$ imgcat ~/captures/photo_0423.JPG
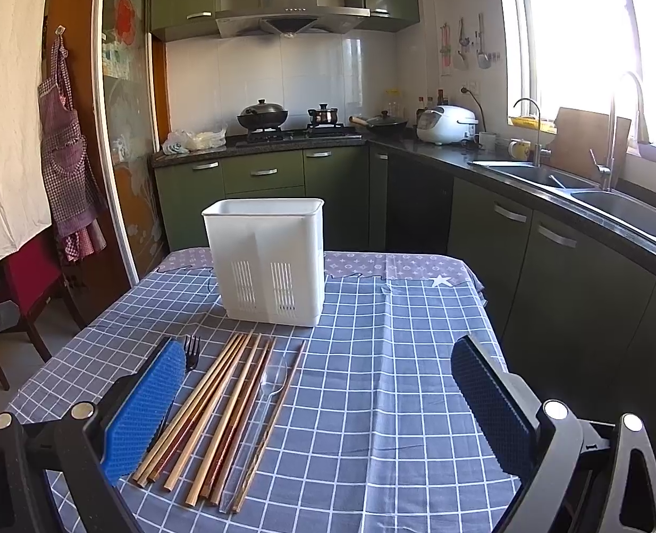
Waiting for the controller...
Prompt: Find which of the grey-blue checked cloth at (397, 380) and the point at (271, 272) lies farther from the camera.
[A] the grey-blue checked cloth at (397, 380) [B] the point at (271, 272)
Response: B

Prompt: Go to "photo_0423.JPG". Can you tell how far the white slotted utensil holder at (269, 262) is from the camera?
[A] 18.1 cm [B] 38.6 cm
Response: B

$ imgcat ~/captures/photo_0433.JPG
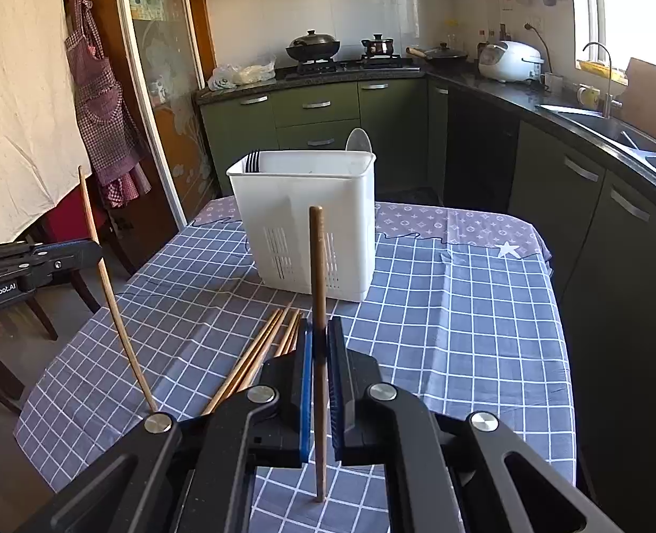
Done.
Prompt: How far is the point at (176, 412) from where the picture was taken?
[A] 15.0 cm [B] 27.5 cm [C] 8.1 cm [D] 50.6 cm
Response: B

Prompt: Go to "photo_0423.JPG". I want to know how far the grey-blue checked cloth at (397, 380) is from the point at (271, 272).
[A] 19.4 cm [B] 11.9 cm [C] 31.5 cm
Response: A

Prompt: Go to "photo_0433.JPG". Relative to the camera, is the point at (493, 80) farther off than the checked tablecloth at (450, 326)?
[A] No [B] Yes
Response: B

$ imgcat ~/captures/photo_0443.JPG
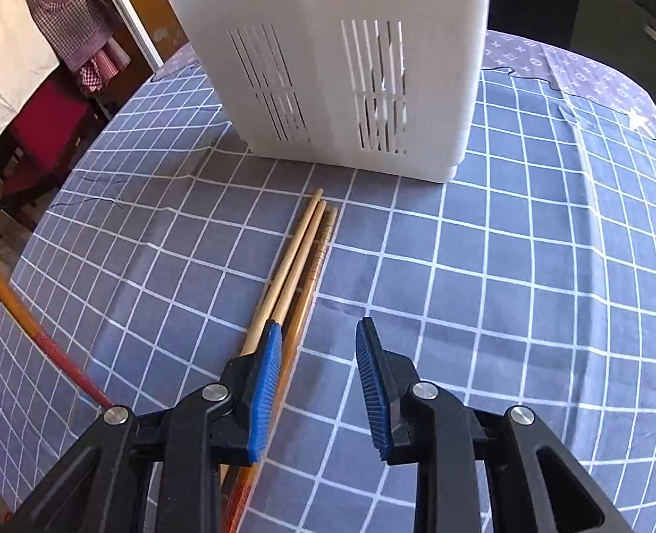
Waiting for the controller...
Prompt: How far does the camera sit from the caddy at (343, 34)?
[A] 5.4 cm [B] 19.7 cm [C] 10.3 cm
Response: C

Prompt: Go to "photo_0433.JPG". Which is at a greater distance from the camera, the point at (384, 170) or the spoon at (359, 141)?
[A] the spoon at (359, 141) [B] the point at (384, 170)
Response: B

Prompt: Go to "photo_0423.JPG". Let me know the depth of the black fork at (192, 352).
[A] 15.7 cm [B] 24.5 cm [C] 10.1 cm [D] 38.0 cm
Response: D

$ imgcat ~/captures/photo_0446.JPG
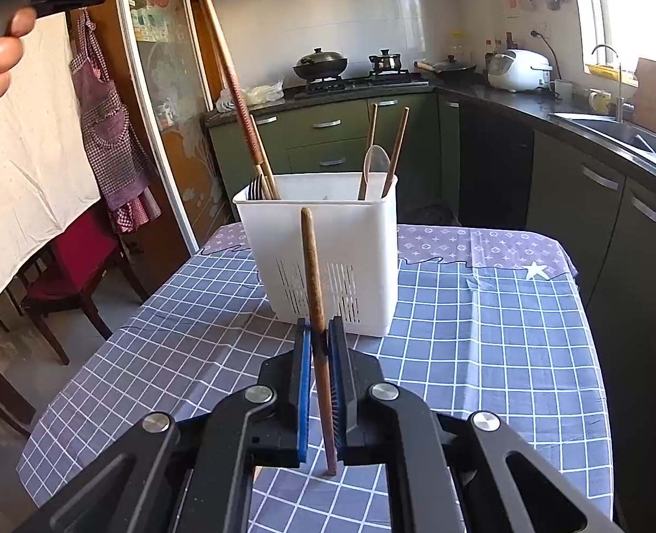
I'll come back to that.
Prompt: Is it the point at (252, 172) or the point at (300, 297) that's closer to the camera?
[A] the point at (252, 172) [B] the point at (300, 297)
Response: B

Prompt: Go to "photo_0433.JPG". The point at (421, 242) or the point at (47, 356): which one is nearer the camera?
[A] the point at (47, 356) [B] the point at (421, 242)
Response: B

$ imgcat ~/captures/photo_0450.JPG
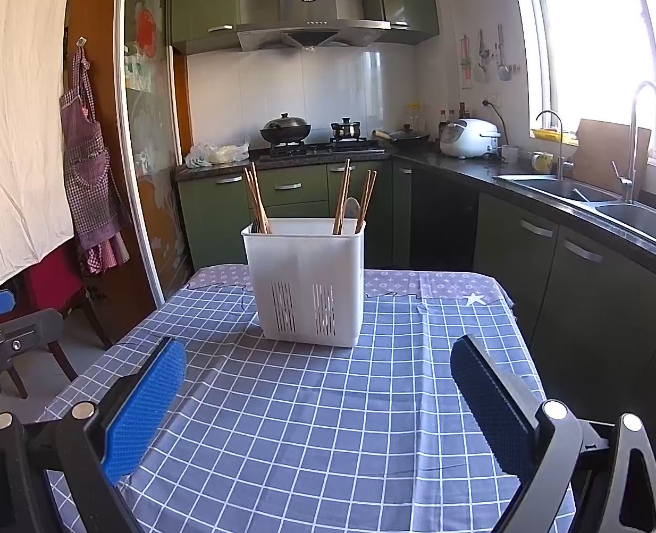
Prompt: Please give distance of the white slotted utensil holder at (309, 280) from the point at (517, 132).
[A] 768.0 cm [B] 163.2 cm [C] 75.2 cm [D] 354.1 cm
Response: B

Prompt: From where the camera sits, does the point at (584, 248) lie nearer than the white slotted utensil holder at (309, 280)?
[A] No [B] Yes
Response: A

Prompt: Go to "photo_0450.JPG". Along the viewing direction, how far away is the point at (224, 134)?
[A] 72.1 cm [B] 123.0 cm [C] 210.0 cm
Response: C

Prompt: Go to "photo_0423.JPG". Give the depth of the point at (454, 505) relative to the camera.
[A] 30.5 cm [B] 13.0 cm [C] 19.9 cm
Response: C

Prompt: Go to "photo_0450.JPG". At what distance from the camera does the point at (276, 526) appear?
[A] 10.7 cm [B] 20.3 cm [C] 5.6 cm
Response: B

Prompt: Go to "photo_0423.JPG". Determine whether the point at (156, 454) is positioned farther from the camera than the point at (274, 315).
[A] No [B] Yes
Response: A

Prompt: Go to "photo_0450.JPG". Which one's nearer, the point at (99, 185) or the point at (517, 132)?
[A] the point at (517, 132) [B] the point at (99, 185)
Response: B

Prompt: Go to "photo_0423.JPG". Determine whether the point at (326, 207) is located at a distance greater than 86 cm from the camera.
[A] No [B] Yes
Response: B

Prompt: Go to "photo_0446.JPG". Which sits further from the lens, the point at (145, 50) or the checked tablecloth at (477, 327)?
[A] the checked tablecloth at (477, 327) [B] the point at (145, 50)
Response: B

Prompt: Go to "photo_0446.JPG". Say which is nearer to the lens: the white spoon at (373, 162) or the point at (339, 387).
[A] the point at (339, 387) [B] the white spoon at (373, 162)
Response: A

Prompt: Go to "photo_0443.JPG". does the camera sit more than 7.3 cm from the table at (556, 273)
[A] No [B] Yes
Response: B

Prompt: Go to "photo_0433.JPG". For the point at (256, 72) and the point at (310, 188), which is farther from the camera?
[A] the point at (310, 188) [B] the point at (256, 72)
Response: B

